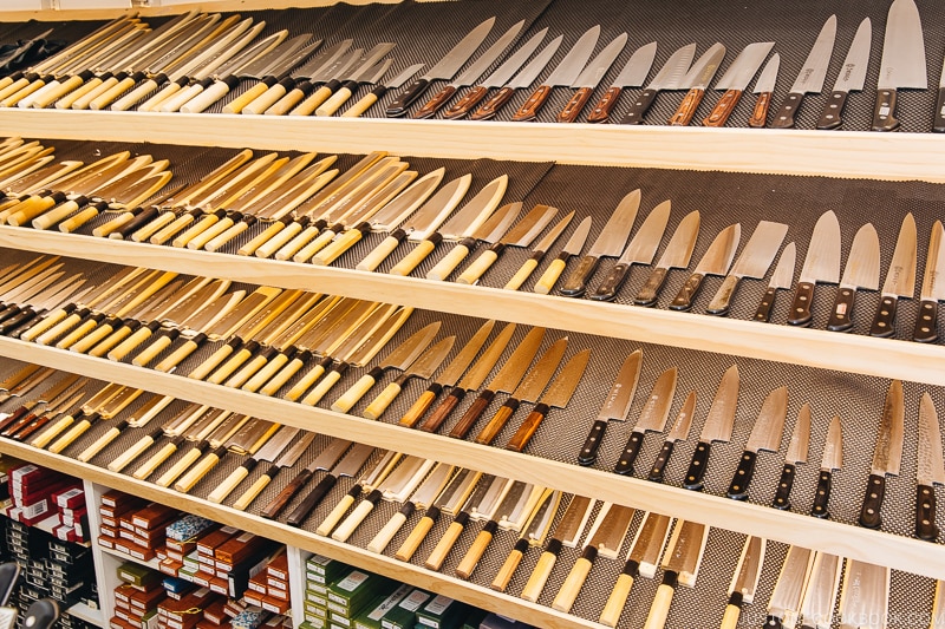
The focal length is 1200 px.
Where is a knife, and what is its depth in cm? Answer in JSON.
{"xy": [885, 456], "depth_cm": 257.1}
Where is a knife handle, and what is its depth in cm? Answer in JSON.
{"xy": [925, 512], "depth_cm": 241.5}
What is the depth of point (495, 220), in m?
2.920
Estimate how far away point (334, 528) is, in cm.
301.2
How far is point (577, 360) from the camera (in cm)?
298.2
